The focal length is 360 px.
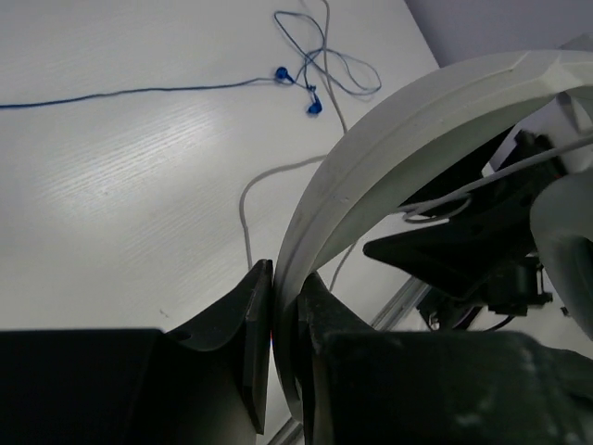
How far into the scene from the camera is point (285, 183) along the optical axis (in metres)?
0.481

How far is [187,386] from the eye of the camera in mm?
48

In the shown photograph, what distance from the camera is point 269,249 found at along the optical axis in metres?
0.453

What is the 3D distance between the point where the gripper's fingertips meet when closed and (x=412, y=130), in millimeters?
78

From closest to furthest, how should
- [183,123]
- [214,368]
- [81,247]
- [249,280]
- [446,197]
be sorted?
[214,368] → [249,280] → [446,197] → [81,247] → [183,123]

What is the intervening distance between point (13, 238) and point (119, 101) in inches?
6.79

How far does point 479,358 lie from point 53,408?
0.121ft

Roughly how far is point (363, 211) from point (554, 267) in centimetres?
10.3

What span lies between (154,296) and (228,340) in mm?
344

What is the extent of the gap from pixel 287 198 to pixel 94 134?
23.1 centimetres

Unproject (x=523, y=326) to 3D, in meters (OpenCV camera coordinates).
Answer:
(0.432, 0.191, 0.692)

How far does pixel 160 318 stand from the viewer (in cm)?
37.6

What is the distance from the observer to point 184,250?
39.9cm

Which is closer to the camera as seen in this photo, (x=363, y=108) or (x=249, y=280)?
(x=249, y=280)

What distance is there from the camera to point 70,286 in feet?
1.114

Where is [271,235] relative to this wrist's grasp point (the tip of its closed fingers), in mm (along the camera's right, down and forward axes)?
(-30, -6, 307)

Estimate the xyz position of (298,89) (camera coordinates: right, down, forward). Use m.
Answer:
(-0.001, -0.198, 0.518)

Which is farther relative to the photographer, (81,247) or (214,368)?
(81,247)

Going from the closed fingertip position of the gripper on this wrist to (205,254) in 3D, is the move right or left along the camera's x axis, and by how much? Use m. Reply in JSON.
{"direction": "left", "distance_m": 0.101}

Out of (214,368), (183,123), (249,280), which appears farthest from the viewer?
(183,123)

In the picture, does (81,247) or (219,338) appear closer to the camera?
(219,338)

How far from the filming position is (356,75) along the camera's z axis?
0.584 meters

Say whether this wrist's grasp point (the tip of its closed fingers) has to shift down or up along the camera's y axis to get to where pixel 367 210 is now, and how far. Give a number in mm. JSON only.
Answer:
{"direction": "up", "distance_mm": 23}

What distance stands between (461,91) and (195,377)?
8.9cm

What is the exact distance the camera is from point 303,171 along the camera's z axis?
498 millimetres

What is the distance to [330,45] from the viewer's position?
56.6cm

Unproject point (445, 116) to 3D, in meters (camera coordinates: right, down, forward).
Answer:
(0.037, -0.028, 0.091)
